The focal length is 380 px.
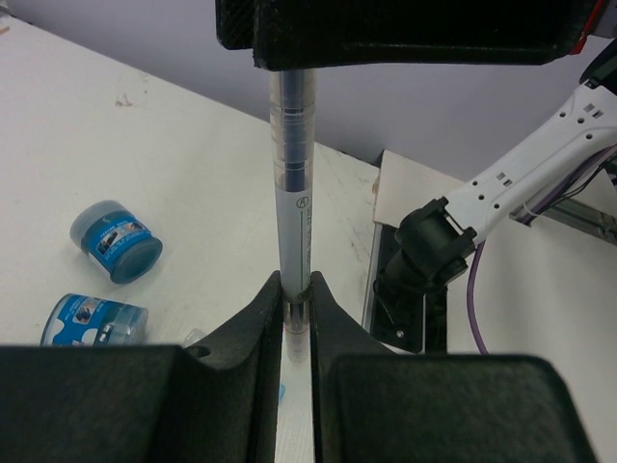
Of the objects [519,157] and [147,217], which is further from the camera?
[147,217]

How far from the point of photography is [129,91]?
0.612 metres

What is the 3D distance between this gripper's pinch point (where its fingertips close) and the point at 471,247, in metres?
0.317

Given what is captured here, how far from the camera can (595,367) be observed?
0.565m

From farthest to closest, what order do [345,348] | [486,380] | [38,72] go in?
[38,72], [345,348], [486,380]

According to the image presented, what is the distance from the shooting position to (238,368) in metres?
0.060

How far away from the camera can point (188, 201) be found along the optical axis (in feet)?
1.693

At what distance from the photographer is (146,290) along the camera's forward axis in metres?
0.422

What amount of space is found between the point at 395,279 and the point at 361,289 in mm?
53

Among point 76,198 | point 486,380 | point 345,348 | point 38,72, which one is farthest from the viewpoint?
point 38,72

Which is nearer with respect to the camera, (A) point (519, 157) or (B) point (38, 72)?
(A) point (519, 157)

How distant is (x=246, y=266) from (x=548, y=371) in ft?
1.519

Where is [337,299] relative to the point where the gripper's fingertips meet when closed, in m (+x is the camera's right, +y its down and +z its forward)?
(0.039, 0.062, 0.349)

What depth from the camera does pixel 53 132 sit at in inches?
20.15

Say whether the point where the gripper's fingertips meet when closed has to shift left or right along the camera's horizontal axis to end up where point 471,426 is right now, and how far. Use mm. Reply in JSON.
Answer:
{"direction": "right", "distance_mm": 21}

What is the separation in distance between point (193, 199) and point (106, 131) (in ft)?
0.559

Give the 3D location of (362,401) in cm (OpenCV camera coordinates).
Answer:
(0.4, 1.5, 3.4)

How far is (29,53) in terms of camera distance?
58.8cm

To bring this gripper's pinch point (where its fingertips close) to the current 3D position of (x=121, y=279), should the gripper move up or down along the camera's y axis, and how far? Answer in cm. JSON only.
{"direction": "down", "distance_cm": 2.4}

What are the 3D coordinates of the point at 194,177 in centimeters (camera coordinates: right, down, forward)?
(-17.4, -8.2, 54.4)

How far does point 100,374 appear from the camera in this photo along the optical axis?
1.32 inches

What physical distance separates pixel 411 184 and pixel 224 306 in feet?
1.366

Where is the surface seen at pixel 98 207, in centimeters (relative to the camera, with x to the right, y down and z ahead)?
(-22.8, -2.8, 39.4)

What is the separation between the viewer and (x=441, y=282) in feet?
1.423

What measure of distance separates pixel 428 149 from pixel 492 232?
193 mm

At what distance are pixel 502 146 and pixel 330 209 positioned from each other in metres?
0.347

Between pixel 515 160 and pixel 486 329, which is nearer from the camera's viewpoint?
pixel 515 160
